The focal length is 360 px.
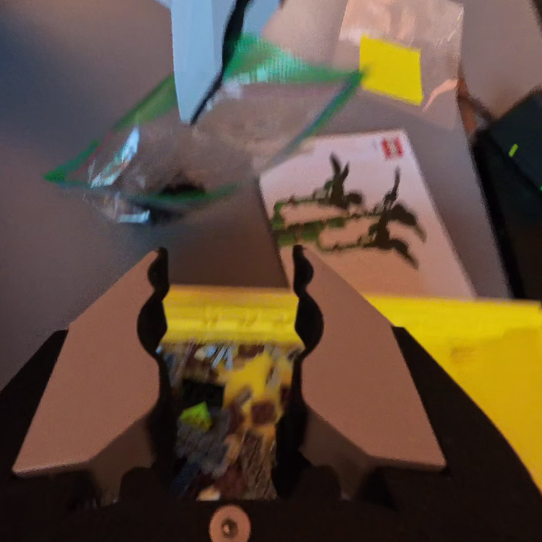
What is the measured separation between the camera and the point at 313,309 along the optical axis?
102 millimetres

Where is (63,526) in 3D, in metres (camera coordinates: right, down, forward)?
(-0.030, 0.037, 0.046)

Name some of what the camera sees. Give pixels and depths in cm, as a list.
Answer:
- bag [225, 142]: 15.5 cm
- yellow bin [477, 362]: 30.7 cm
- booklet [362, 215]: 34.9 cm

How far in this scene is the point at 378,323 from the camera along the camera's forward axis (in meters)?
0.097

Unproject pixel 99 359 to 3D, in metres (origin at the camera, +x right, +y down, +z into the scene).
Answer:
(-0.041, 0.021, 0.079)

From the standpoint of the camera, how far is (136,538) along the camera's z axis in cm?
4.6

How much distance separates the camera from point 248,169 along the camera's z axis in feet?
0.506

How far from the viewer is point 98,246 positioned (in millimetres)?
267

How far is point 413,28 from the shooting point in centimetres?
46.7

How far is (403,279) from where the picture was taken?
33.9 cm

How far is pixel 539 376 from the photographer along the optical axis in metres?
0.264
